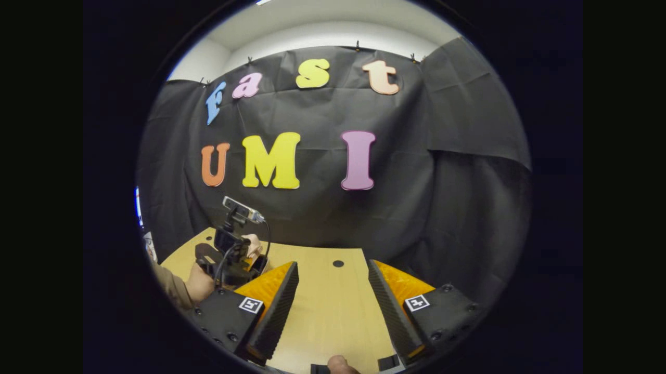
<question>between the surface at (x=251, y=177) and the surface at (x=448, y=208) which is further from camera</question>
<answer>the surface at (x=251, y=177)</answer>
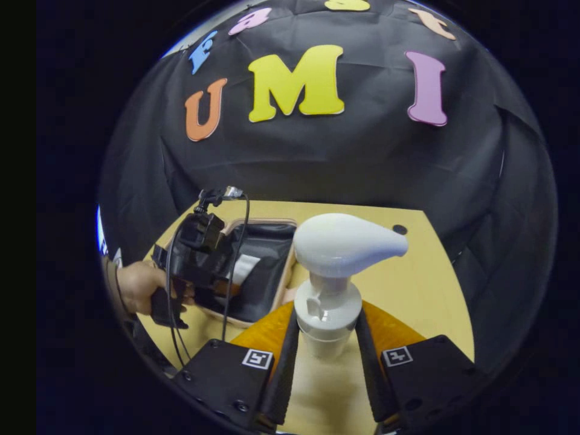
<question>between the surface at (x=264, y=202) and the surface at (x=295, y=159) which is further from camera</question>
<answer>the surface at (x=264, y=202)</answer>
